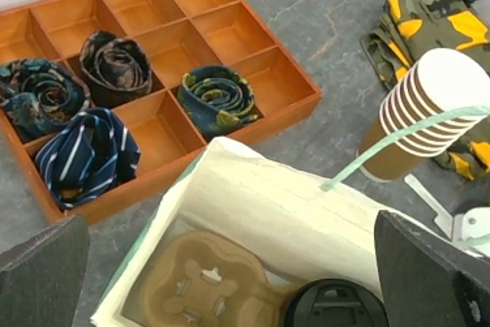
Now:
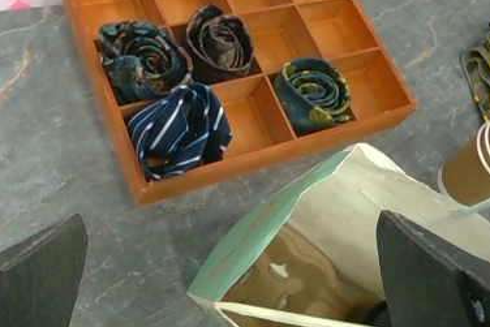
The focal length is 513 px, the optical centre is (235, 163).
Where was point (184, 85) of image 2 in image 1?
[83, 112]
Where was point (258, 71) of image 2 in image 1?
[160, 86]
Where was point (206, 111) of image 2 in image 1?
[111, 133]
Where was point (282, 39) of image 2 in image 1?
[184, 53]
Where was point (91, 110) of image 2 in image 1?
[0, 153]
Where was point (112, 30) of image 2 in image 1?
[5, 71]
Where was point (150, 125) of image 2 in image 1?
[54, 156]
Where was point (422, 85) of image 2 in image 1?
[328, 74]
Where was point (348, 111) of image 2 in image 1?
[254, 110]
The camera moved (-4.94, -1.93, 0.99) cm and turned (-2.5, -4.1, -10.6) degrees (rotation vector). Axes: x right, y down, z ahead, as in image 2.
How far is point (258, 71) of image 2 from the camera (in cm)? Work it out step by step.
In image 1: (160, 86)
Lens distortion: small
Without the rotation = (160, 86) rotated by (2.5, 4.1, 10.6) degrees = (214, 55)
Parallax in x = 214 - 258 = -44 px
Pixels from centre = 214 - 235 = -21 px
Depth = (focal length * move right - pixels from centre * move ahead) / parallax = (513 * (-4.94) - (-21) * 0.99) / (-44) = (-2534.22 - (-20.79)) / (-44) = -2513.43 / (-44) = 57.1 cm
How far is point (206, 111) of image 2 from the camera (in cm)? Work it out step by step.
In image 1: (111, 133)
Lens distortion: small
Without the rotation = (111, 133) rotated by (2.5, 4.1, 10.6) degrees = (158, 92)
Parallax in x = 158 - 206 = -48 px
Pixels from centre = 158 - 235 = -77 px
Depth = (focal length * move right - pixels from centre * move ahead) / parallax = (513 * (-4.94) - (-77) * 0.99) / (-48) = (-2534.22 - (-76.23)) / (-48) = -2457.99 / (-48) = 51.2 cm
